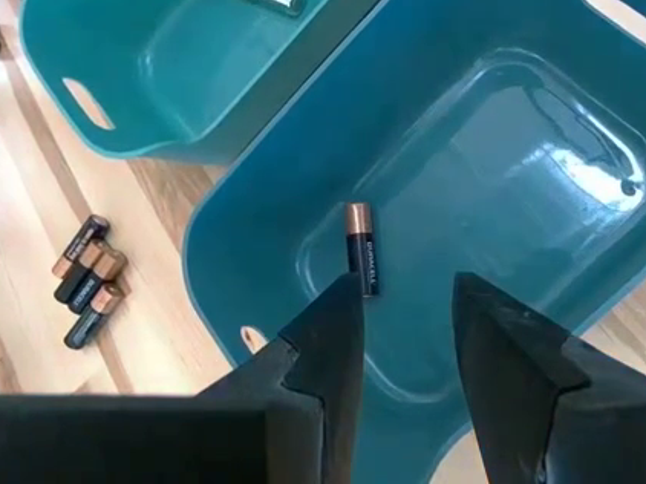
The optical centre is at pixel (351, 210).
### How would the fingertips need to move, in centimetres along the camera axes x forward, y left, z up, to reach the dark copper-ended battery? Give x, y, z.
(15.0, 0.9, 0.1)

